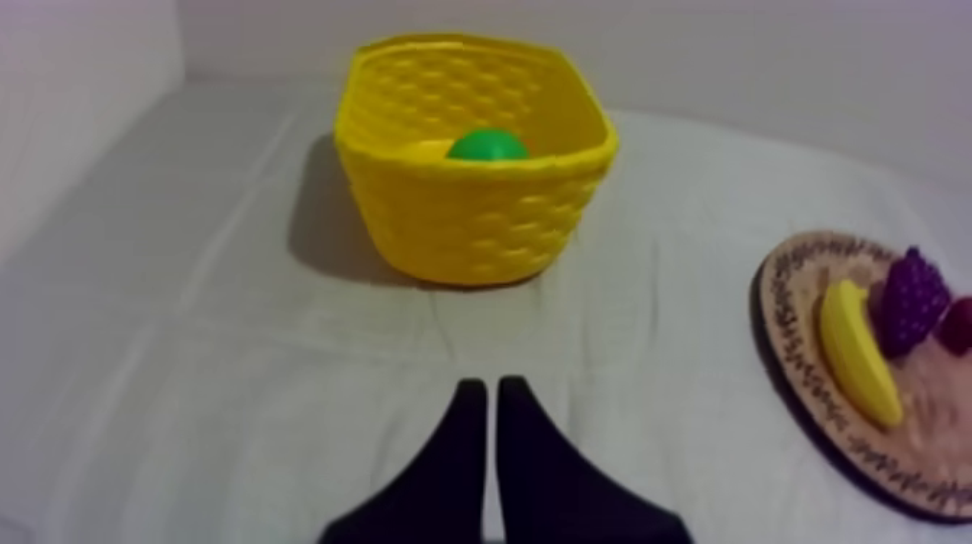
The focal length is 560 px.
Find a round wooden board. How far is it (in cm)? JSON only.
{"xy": [810, 392], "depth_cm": 34.9}
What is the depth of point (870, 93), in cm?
61.4
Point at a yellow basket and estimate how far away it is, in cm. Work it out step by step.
Position in the image: (478, 217)
Endpoints: (340, 159), (614, 159)
Apparent size = 614 - 340 = 274 px
Physical size: about 17.6 cm
Depth = focal length * physical size / apparent size = 560 * 17.6 / 274 = 36.0 cm
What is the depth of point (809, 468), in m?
0.31
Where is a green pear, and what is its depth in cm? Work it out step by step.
Position in the image: (486, 143)
Endpoints: (453, 144), (522, 144)
Apparent size = 522 - 453 = 69 px
Physical size: about 5.6 cm
Depth = focal length * physical size / apparent size = 560 * 5.6 / 69 = 45.4 cm
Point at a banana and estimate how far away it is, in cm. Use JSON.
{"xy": [857, 355], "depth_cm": 34.9}
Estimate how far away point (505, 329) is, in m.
0.39
